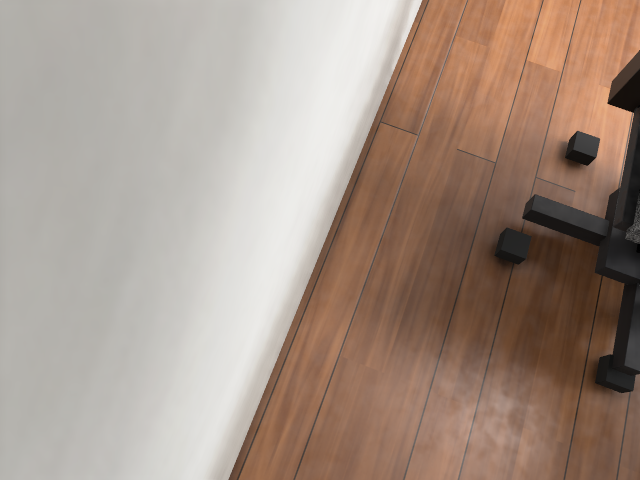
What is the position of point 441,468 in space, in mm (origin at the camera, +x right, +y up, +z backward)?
(286, -538, -1285)

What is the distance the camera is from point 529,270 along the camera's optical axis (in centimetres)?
148.2

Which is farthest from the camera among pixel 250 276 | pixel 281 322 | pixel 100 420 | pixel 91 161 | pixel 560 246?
pixel 560 246

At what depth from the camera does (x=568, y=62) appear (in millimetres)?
1753

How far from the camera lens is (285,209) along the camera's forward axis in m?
0.608

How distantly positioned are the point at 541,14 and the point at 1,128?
79.13 inches

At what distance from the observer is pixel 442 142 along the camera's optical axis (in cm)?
161.2

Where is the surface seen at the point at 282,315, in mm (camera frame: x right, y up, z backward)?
(-72, -146, -1054)

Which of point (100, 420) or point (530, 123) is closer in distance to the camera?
point (100, 420)

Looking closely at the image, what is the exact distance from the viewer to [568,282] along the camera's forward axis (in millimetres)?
1477

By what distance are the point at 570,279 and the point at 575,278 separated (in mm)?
15

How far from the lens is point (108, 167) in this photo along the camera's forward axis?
18.9 cm

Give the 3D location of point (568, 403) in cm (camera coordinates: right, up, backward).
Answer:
(61.9, -40.7, -135.9)

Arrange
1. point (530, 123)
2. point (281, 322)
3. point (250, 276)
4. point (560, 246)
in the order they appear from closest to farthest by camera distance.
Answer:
point (250, 276) < point (281, 322) < point (560, 246) < point (530, 123)

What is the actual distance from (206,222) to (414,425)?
112.8cm

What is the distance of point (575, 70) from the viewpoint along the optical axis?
174.3 centimetres

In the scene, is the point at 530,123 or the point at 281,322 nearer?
the point at 281,322

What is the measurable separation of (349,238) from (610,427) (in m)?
0.800

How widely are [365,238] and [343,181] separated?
0.712ft

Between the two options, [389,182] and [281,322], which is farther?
[389,182]

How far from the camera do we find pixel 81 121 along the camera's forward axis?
164 mm

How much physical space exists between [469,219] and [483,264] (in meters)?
0.135

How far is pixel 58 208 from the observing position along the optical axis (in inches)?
6.64
